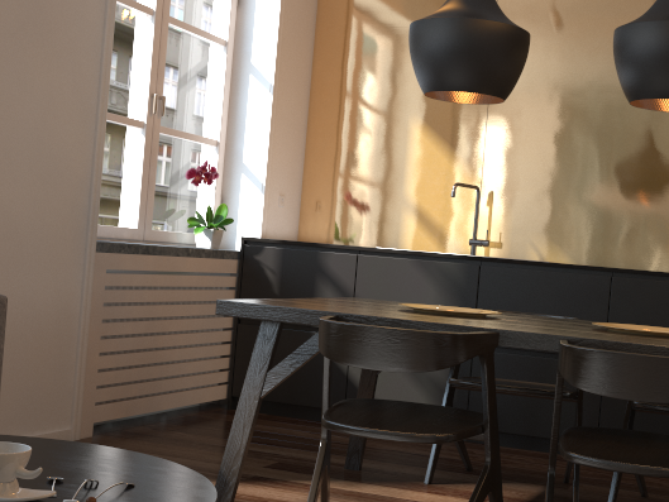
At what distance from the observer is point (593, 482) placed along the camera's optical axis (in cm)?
449

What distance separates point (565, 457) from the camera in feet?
9.32

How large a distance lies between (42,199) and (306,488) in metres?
1.49

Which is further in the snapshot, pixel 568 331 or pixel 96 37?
pixel 96 37

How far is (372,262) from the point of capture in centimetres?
548

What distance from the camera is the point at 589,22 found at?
5.80m

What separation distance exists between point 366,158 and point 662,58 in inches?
121

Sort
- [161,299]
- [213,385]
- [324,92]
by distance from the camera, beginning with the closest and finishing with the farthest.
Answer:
[161,299], [213,385], [324,92]

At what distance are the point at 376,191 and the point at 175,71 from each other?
47.8 meters

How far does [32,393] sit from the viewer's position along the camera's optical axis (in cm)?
441

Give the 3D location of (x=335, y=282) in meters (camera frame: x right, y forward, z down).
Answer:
(0.01, 5.56, 0.16)

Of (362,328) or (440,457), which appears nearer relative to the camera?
(362,328)

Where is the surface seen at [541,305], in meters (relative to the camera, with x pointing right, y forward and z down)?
(0.96, 5.14, 0.25)

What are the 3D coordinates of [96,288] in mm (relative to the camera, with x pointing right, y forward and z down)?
(-970, 4715, 157)

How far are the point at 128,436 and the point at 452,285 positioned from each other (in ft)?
5.36

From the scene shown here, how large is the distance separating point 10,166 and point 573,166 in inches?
115

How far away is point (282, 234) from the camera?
20.5ft

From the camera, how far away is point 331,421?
307 cm

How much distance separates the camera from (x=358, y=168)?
629 centimetres

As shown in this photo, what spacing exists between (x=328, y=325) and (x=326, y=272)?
8.38 feet

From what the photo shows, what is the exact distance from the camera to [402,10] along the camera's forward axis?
6218 mm

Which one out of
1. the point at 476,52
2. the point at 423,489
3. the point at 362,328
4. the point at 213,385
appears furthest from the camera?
the point at 213,385

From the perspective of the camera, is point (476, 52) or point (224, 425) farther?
point (224, 425)
